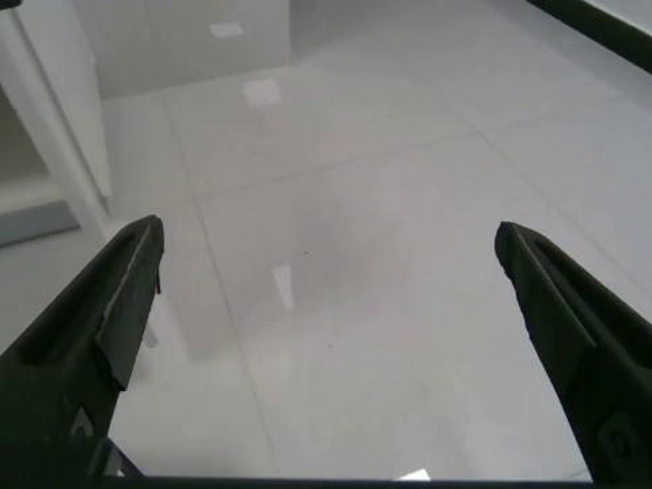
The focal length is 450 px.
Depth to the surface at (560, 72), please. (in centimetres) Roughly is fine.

around 132 centimetres

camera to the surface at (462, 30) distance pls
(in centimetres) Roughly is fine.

around 149 centimetres

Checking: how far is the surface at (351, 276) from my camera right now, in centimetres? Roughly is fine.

around 85 centimetres

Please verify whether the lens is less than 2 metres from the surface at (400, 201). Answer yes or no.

yes

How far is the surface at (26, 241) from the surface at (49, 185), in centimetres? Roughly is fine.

around 16 centimetres

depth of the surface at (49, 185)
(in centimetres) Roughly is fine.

around 83 centimetres

